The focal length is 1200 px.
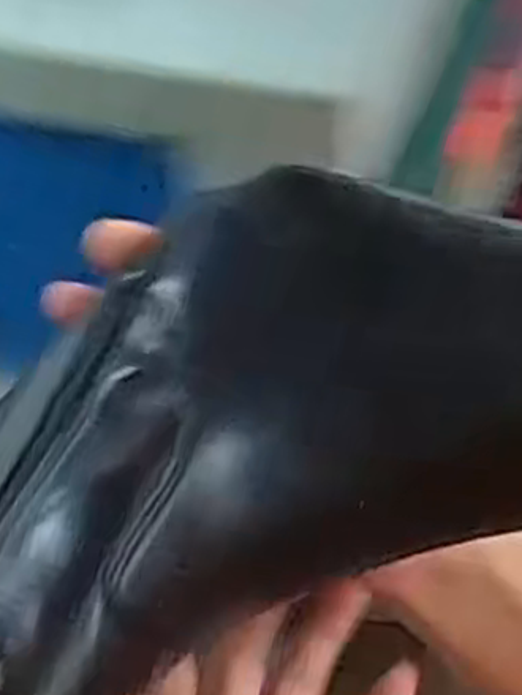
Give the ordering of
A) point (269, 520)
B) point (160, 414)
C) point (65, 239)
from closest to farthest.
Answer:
point (160, 414) < point (269, 520) < point (65, 239)

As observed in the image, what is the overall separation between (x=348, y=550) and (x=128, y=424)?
0.075 meters

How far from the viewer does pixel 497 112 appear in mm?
1136

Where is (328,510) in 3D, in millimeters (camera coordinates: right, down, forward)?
(18, 44, 320)

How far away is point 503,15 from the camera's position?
1.195 meters

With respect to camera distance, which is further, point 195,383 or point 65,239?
point 65,239

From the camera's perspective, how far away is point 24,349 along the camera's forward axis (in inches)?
37.12

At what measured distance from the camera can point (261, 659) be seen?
375 millimetres

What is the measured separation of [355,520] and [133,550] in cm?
7.1

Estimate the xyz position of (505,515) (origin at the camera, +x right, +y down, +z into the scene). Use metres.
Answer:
(0.066, 0.046, 0.325)

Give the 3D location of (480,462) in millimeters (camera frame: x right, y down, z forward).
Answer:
(58, 31, 320)

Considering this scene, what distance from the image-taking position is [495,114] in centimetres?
113.7

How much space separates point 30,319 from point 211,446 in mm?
637

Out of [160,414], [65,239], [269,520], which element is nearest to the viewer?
[160,414]

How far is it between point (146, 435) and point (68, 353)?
41mm

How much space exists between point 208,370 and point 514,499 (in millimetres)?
91

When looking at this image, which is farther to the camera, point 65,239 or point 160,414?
point 65,239

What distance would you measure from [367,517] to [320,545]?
1.5cm

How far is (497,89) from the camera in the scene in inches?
45.37

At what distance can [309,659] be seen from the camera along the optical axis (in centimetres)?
38.6

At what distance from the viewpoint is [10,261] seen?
34.64 inches

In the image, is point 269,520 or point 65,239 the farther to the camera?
point 65,239

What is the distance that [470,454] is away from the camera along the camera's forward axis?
0.320 m
